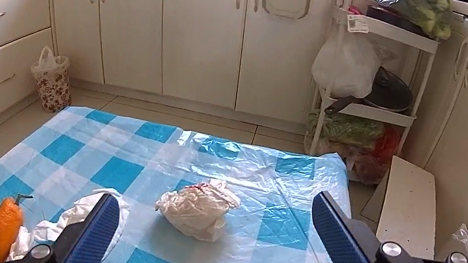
Prompt: Hey, which is nearer the camera, the shelf cart at [394, 32] or the white stool at [408, 204]?
Response: The white stool

Prompt: What is the depth value of the peel at [2, 230]?
Response: 196 mm

Prompt: Planning a pinch grasp: is the wrapper at [196, 211] narrower than the 40 mm finger gap? Write 1 for yes and 0 for no.
Response: 0

